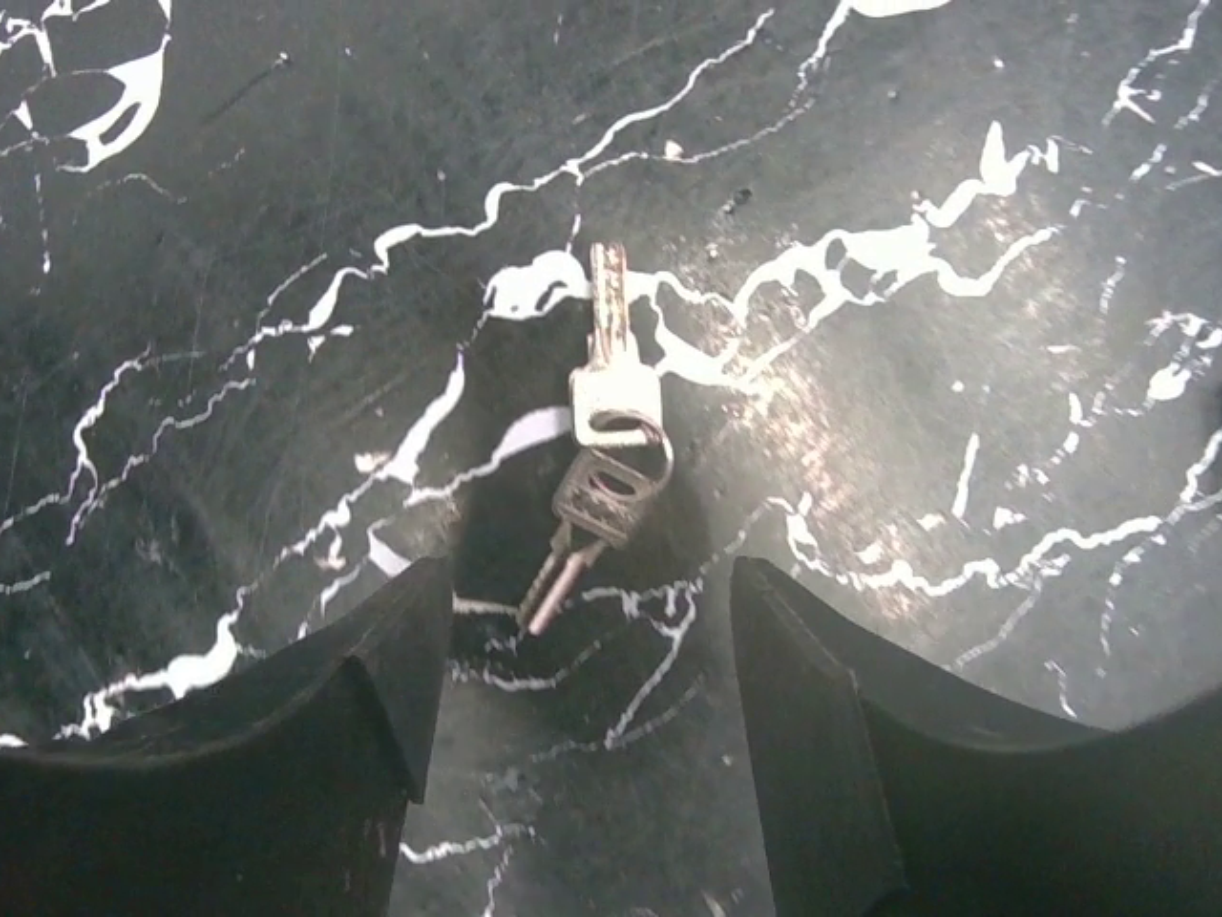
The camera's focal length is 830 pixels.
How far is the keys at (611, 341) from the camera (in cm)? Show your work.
Actual size ≈ 4.0 cm
Edge pixels: (606, 243), (618, 445)
Apparent size = sqrt((618 - 606)^2 + (445 - 243)^2) = 202 px
Depth = focal length * actual size / apparent size = 830 * 4.0 / 202 = 16.4 cm
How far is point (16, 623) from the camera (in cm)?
17.8
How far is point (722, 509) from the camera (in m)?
0.173
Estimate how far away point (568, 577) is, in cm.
17.5
